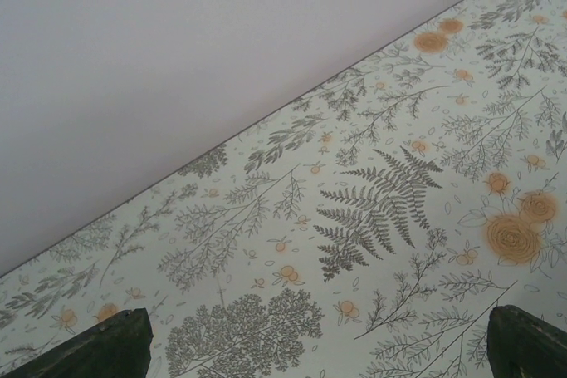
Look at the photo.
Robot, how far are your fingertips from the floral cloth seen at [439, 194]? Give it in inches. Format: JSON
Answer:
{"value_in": 10.6}
